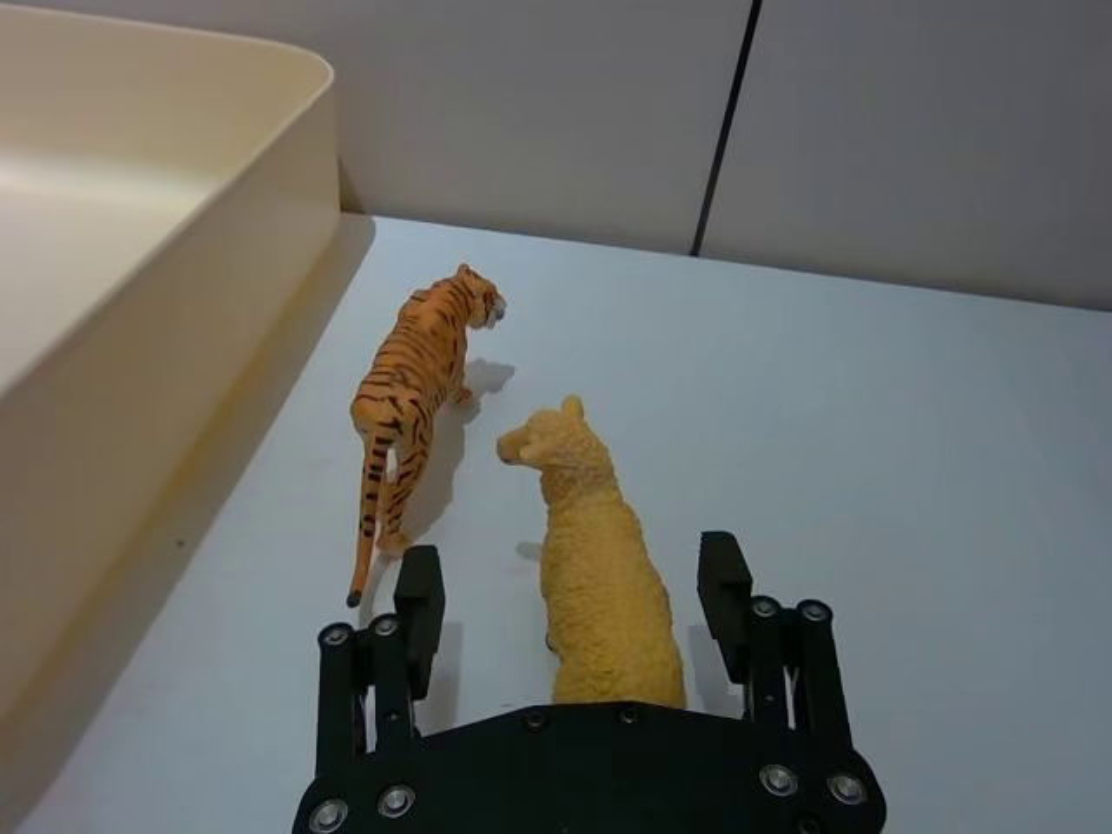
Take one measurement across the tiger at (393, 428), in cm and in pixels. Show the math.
Physical size ≈ 2.7 cm
Endpoints: (351, 410), (432, 445)
Size in pixels = sqrt((432 - 351)^2 + (445 - 410)^2) = 88 px
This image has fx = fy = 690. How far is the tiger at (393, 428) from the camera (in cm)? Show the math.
Depth = focal length * physical size / size in pixels = 690 * 2.7 / 88 = 21.2 cm
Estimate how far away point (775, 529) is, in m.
0.25
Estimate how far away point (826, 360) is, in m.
0.33
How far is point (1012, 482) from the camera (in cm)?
28.3
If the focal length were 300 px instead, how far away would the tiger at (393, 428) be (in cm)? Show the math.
Depth = focal length * physical size / size in pixels = 300 * 2.7 / 88 = 9.2 cm
